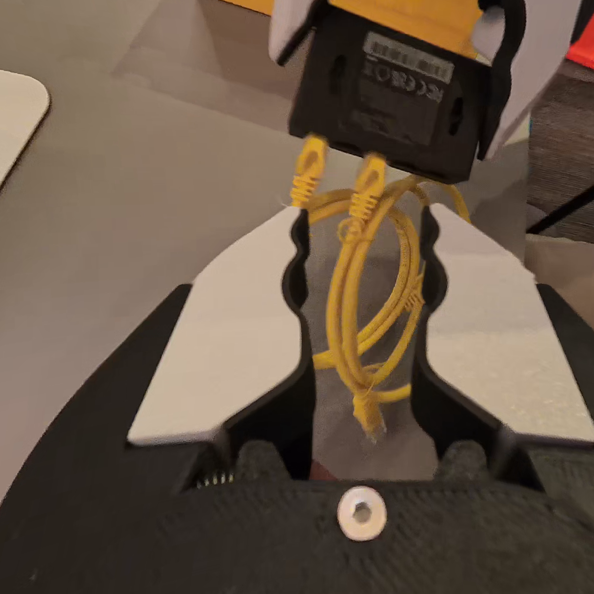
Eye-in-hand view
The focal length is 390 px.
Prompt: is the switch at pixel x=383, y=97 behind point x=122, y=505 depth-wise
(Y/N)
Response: Y

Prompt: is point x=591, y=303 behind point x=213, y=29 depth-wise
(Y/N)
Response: N

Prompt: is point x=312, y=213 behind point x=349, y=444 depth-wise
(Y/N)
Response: N

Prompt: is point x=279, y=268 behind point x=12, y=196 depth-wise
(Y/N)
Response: N

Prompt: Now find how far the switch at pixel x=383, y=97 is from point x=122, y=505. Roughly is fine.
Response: Roughly 156 mm.

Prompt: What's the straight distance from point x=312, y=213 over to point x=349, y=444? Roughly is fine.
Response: That's roughly 167 mm.

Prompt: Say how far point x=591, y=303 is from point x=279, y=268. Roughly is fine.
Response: 334 mm

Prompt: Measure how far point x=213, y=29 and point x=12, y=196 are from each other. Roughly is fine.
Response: Estimated: 223 mm.

